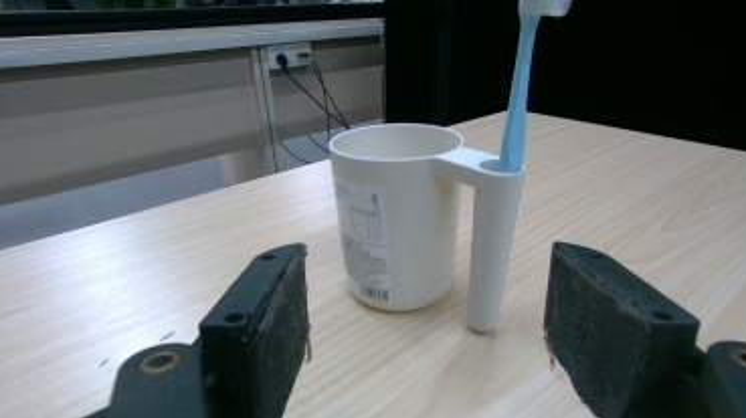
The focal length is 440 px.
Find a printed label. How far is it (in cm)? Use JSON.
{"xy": [362, 225], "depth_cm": 23.5}
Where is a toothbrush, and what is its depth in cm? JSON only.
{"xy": [514, 140], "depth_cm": 19.7}
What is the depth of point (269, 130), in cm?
163.7
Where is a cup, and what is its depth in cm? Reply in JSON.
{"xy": [405, 164], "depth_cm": 21.3}
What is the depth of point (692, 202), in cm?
39.9
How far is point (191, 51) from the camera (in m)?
1.363
